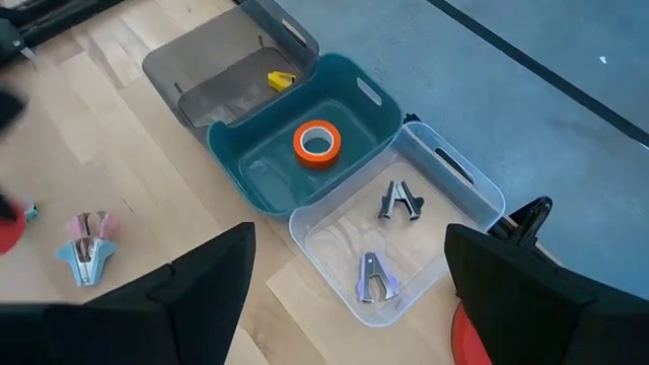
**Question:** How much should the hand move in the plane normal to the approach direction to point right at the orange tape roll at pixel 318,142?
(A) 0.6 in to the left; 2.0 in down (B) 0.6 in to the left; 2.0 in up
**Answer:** (A)

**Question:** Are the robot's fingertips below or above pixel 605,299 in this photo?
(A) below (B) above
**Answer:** (B)

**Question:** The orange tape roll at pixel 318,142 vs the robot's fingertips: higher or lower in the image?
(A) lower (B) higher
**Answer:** (B)

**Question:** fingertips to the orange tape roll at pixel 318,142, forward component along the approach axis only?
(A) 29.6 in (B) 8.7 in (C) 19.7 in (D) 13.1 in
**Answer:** (D)

